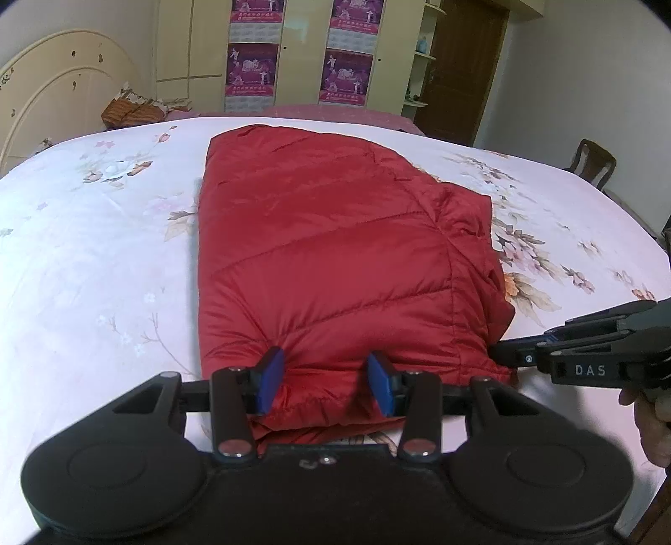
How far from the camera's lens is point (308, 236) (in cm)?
16.0

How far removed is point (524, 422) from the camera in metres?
0.062

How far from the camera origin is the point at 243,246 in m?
0.153

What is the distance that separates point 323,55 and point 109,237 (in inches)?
94.15

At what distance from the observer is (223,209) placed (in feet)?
0.597

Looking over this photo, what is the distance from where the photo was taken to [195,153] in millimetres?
411

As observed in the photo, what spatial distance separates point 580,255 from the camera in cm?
38.6

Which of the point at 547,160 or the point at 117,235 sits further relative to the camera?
the point at 547,160

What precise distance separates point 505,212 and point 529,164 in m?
0.498

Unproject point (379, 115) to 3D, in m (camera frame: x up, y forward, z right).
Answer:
(1.106, 1.832, 0.331)

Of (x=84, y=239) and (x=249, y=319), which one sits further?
(x=84, y=239)

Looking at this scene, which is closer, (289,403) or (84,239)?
(289,403)

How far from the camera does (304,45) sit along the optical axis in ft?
6.032

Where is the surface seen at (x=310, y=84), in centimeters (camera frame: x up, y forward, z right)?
(155.4, 208.6, -14.5)

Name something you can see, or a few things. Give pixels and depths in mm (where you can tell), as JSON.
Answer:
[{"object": "floral bedspread", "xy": [92, 260], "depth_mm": 224}, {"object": "red quilted puffer jacket", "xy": [335, 260]}, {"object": "dark door", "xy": [457, 71], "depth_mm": 2410}, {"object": "wooden chair", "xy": [595, 164]}, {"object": "folded orange cloth", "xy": [134, 111], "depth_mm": 1242}]

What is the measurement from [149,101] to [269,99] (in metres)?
1.040

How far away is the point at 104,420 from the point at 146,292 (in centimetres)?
17.6

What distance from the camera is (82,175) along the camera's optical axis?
33.3 centimetres
